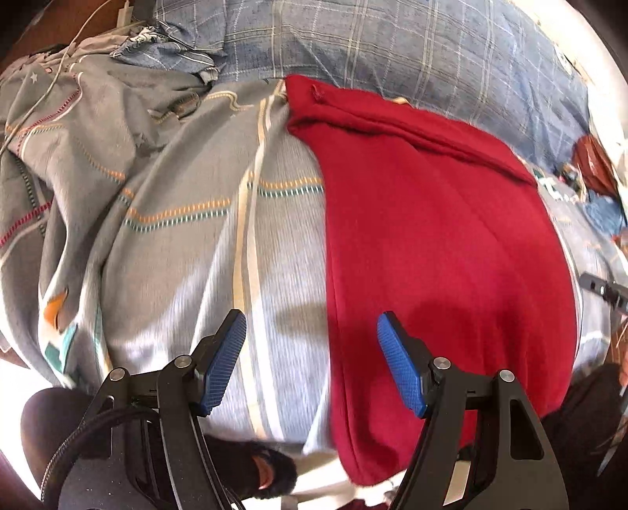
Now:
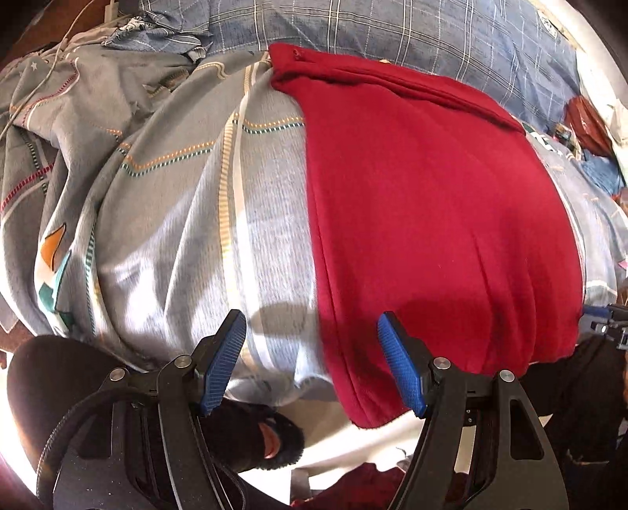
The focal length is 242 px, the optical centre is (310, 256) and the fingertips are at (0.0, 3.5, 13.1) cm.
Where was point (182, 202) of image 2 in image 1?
[193, 278]
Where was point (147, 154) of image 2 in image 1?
[153, 205]
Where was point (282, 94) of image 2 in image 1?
[299, 142]
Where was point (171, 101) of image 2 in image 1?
[179, 141]
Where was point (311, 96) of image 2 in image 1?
[330, 150]
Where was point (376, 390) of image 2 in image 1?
[374, 459]
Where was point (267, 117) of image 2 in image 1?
[283, 175]
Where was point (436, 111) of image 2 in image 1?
[453, 166]
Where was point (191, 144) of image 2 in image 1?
[200, 200]
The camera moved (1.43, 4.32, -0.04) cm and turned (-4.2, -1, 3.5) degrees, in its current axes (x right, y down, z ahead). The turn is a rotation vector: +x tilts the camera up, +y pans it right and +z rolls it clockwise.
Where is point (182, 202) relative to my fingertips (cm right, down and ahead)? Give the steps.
Same point in image 1: (193, 278)
Lens distortion: too large to triangulate
Depth by eye ≈ 14.0 cm
Right of the camera ≈ -8.4 cm
Down from the camera ≈ -3.6 cm
Offset = (right, down, depth) − fingertips = (-8.4, -3.6, 14.0) − (0.0, 3.5, 13.1) = (-8.4, -7.1, 0.9) cm
Is that point where the fingertips would close? no
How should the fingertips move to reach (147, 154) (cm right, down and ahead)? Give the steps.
Same point in image 1: (153, 205)
Lens distortion: too large to triangulate
Depth by eye ≈ 15.7 cm
Right of the camera ≈ -13.8 cm
Down from the camera ≈ -8.7 cm
Offset = (right, down, depth) − fingertips = (-13.8, -8.7, 15.7) − (0.0, 3.5, 13.1) = (-13.8, -12.2, 2.6) cm
Is that point where the fingertips would close? no
